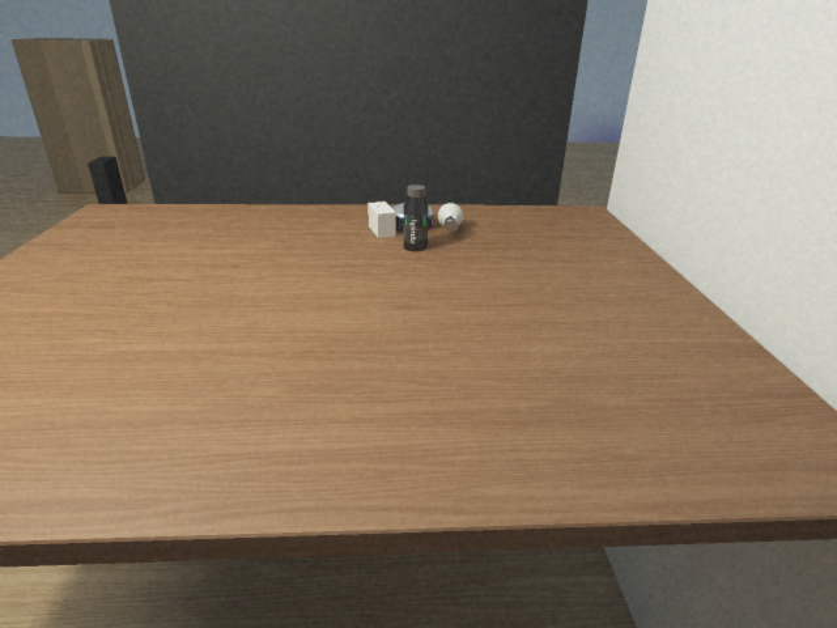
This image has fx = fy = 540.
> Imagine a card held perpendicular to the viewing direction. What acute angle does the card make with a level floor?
61°
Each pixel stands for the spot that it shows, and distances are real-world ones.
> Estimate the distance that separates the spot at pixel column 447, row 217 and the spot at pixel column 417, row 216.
10.7 cm
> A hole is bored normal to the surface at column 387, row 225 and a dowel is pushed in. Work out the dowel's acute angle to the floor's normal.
90°
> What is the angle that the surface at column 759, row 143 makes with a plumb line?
0°
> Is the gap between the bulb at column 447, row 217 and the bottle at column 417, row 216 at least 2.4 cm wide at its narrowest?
Yes
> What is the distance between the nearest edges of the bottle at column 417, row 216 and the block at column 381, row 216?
4.4 cm
